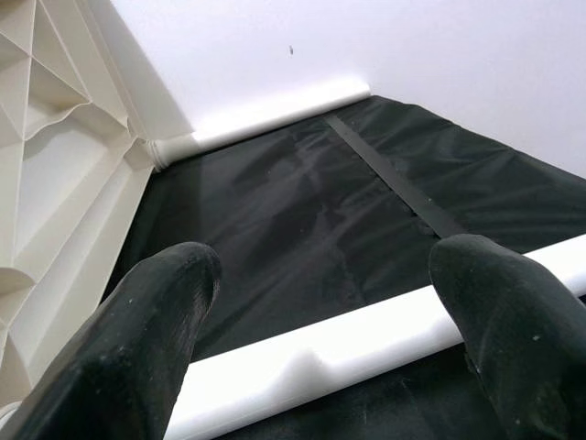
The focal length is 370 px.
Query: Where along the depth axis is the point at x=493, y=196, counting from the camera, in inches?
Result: around 12.6 inches
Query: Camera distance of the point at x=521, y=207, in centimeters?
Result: around 29.7 centimeters
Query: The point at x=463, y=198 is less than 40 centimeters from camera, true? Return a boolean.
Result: true
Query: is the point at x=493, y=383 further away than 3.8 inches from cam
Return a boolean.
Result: false
